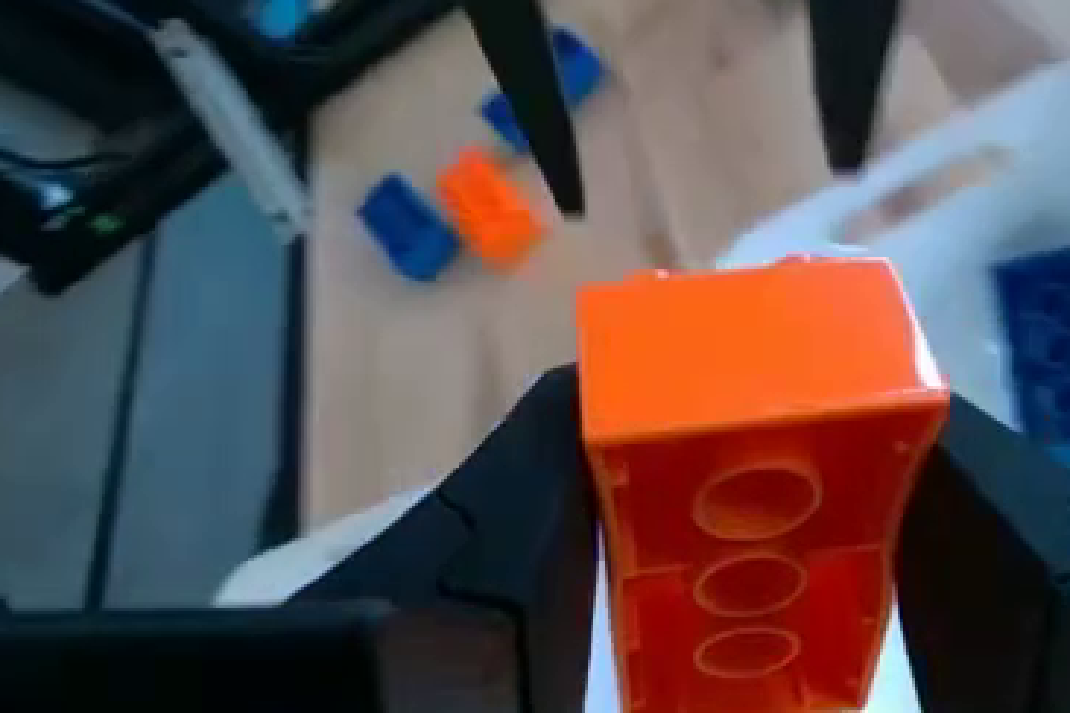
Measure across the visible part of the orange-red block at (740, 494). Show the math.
Actual size: about 2.9 cm
Endpoints: (599, 509), (919, 476)
Size in the image = sqrt((919 - 599)^2 + (509 - 476)^2) = 322 px
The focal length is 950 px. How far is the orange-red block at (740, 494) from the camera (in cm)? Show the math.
Depth = focal length * actual size / size in the image = 950 * 2.9 / 322 = 8.6 cm
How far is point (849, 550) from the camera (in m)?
0.10
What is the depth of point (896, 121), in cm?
38.4
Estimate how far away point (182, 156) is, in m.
0.68
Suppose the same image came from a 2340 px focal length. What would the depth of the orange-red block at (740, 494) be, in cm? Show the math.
Depth = focal length * actual size / size in the image = 2340 * 2.9 / 322 = 21.1 cm
